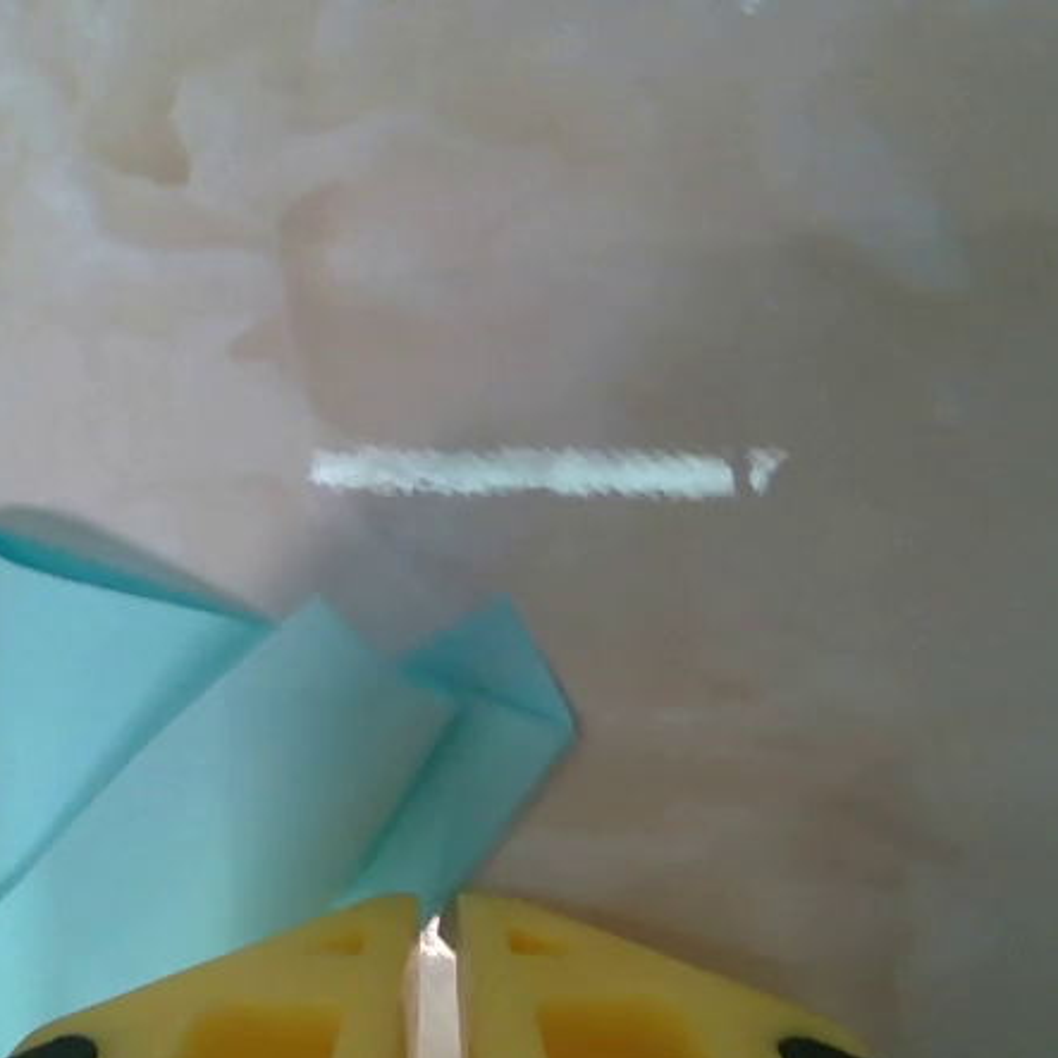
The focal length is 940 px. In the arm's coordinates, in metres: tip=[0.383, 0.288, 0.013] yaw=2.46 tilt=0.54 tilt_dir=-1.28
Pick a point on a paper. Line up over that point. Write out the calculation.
Paper: at (192, 774)
Spot straight below the gripper: (452, 926)
Error right in the picture ≈ -0.029 m
Error up in the picture ≈ 0.013 m
Picture right, in the arm's axes = (cos(yaw), sin(yaw)) = (cos(2.46), sin(2.46)) = (-0.777, 0.630)
Picture up, in the arm's axes = (-sin(yaw), cos(yaw)) = (-0.630, -0.777)
Move = error right * picture right + error up * picture up = -0.029 * (-0.777, 0.630) + 0.013 * (-0.630, -0.777) = (0.014, -0.028) m
Target = tip + move = (0.383, 0.288) + (0.014, -0.028) = (0.397, 0.260) m
Length of the move = sqrt(0.014^2 + (-0.028)^2) = 0.031 m
Lined up already (within 0.02 m)? 0.031 >= 0.02, so no
